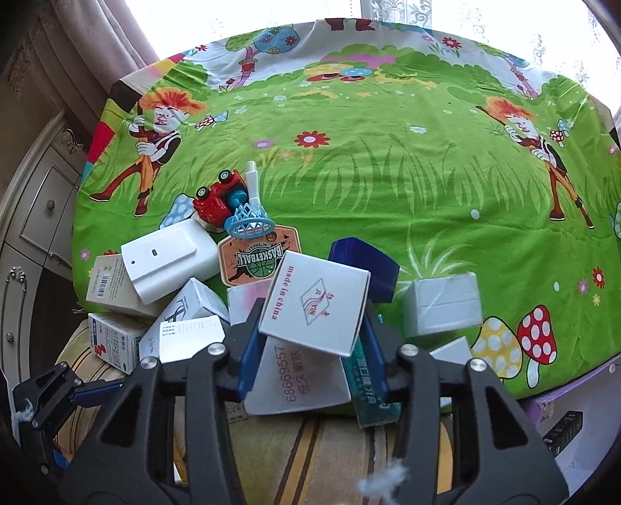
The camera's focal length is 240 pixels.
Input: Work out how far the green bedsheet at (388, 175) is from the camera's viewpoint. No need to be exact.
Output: 0.22 metres
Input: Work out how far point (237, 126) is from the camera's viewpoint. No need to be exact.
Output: 0.30 metres
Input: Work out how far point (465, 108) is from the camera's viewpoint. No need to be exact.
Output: 0.26 metres
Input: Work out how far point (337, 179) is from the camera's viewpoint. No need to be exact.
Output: 0.22 metres
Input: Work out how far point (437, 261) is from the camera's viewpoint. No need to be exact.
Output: 0.17 metres
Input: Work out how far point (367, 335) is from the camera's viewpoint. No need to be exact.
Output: 0.09 metres
